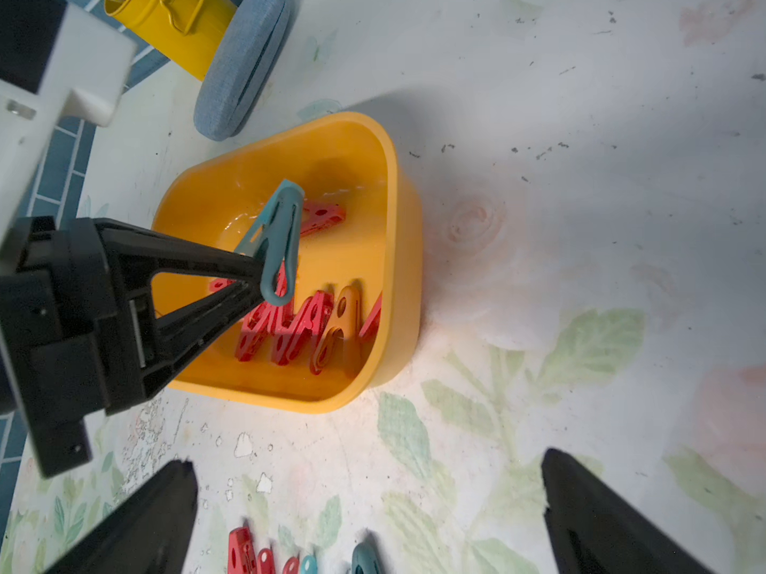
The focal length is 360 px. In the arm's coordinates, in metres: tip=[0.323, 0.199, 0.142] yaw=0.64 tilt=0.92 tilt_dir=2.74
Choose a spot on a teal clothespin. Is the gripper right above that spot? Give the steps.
Teal clothespin: pixel (276, 223)
Where the gripper would land: (491, 427)
Gap right in the picture: about -0.067 m
Gap up in the picture: about 0.091 m
Picture right, in the arm's axes = (cos(yaw), sin(yaw)) = (cos(0.64), sin(0.64)) = (0.802, 0.597)
Picture up, in the arm's axes = (-sin(yaw), cos(yaw)) = (-0.597, 0.802)
Move = gap right * picture right + gap up * picture up = -0.067 * (0.802, 0.597) + 0.091 * (-0.597, 0.802) = (-0.108, 0.033) m
New position = tip + move = (0.323, 0.199) + (-0.108, 0.033) = (0.215, 0.232) m
Length of the move = sqrt((-0.108)^2 + 0.033^2) = 0.113 m
Lined up (within 0.02 m)? 0.113 >= 0.02, so no
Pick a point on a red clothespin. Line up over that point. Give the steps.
Red clothespin: pixel (244, 548)
Where the gripper would land: (491, 427)
Gap right in the picture: about -0.182 m
Gap up in the picture: about -0.089 m
Picture right, in the arm's axes = (cos(yaw), sin(yaw)) = (cos(0.64), sin(0.64)) = (0.802, 0.597)
Picture up, in the arm's axes = (-sin(yaw), cos(yaw)) = (-0.597, 0.802)
Move = gap right * picture right + gap up * picture up = -0.182 * (0.802, 0.597) + (-0.089) * (-0.597, 0.802) = (-0.093, -0.180) m
New position = tip + move = (0.323, 0.199) + (-0.093, -0.180) = (0.230, 0.019) m
Length of the move = sqrt((-0.093)^2 + (-0.180)^2) = 0.203 m
Lined up already (within 0.02 m)? 0.203 >= 0.02, so no
